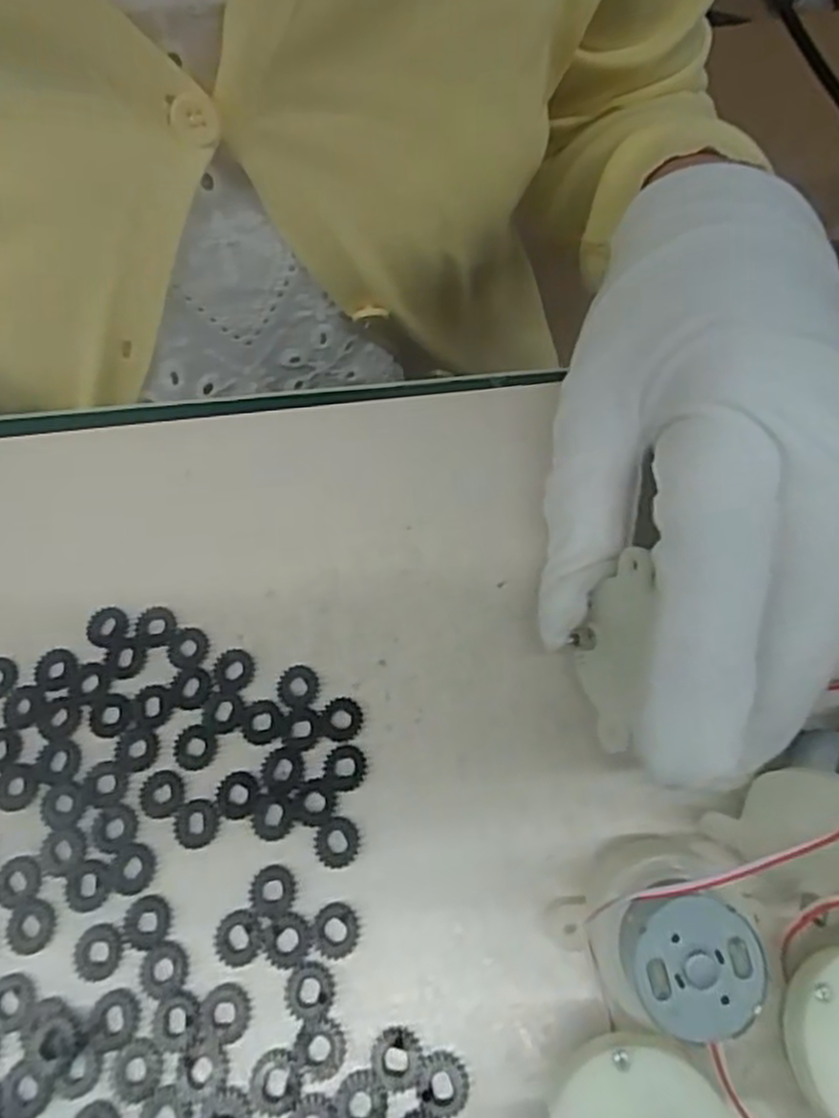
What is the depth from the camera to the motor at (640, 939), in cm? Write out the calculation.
Opposite edges: (556, 939), (763, 939)
Actual size parallel to the image plane ≈ 4.1 cm
Size in the image = 763 - 556 = 207 px
Focal length ≈ 760 px
Distance from the camera = focal length * actual size / size in the image = 760 * 4.1 / 207 = 15.1 cm
